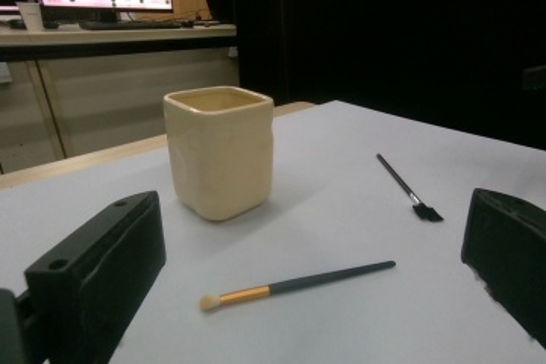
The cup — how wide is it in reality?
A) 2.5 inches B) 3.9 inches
B
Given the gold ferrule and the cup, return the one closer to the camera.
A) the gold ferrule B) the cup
A
